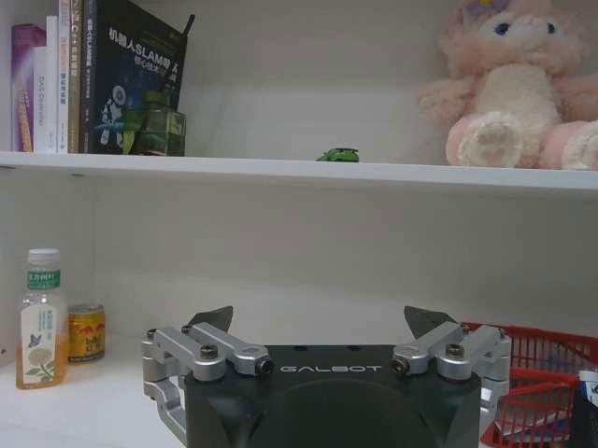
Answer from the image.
Operator: How far does pixel (526, 141) lie from the point of view of this shot, in centimeters?
Robot: 44.5 cm
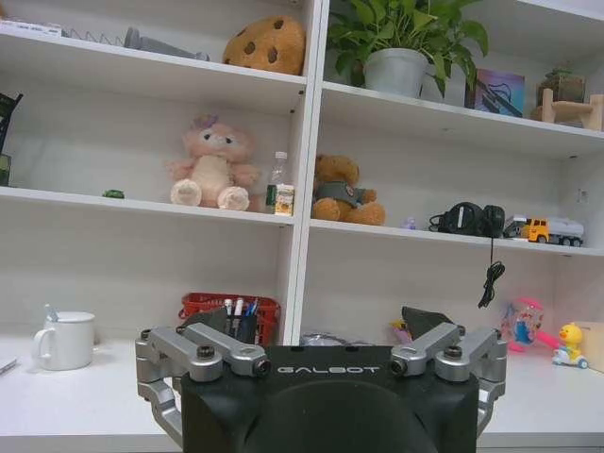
Operator: How far does pixel (374, 65) lie from the point of view of this shot, in centimeters?
Robot: 98.7 cm
